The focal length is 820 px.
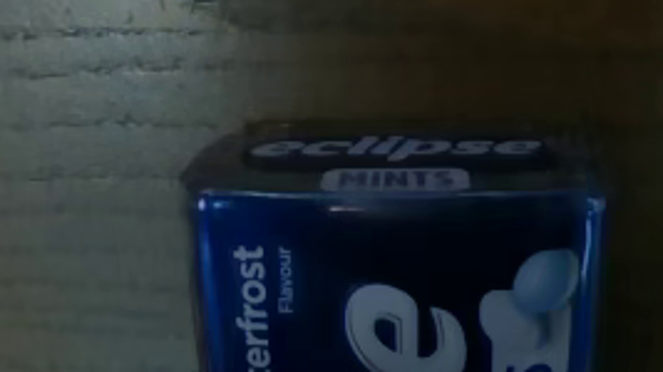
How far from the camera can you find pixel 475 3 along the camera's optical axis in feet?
0.287

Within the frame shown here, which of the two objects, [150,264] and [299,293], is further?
[150,264]

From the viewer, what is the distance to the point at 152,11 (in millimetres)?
92

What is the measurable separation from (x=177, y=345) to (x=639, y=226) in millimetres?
58

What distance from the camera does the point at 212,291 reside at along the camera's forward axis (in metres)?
0.074

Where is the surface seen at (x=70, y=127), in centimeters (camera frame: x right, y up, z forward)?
(-2.9, 0.7, 9.7)

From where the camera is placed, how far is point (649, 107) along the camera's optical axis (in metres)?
0.088

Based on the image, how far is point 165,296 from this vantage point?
102mm

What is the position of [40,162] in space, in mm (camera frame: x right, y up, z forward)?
(-33, 3, 98)

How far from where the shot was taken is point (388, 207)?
0.070m

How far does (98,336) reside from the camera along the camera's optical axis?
0.341 ft

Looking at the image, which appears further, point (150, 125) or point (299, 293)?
point (150, 125)

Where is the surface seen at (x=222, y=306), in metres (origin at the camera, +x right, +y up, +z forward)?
(-0.010, -0.011, 0.074)

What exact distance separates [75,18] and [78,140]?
1.4 cm

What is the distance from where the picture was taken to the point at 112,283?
10.2 cm

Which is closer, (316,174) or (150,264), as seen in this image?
(316,174)

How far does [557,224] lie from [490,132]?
0.020 meters

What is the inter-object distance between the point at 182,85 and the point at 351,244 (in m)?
0.034

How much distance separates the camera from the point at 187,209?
0.074 meters

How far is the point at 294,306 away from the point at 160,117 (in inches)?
1.30
